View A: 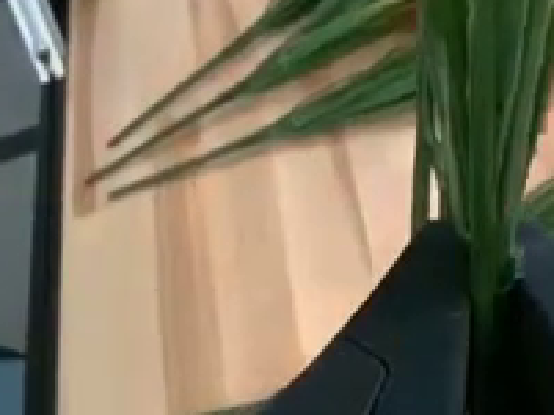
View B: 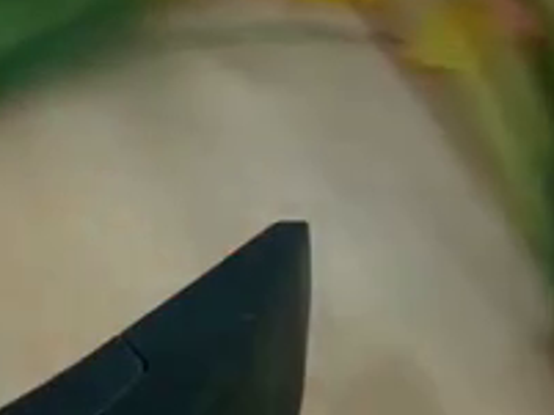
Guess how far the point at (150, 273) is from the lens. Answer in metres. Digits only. 0.25
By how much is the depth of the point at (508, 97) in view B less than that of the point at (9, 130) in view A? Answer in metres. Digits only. 1.77
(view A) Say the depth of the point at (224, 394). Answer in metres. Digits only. 0.48
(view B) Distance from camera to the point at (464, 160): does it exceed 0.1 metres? yes
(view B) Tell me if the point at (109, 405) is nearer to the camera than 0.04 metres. no
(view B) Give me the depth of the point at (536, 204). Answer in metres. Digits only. 0.23
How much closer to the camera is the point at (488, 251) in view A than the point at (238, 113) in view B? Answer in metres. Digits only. 0.16
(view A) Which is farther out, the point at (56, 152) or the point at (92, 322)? point at (56, 152)
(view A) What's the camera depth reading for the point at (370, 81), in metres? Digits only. 0.53
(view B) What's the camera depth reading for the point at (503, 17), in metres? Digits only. 0.22
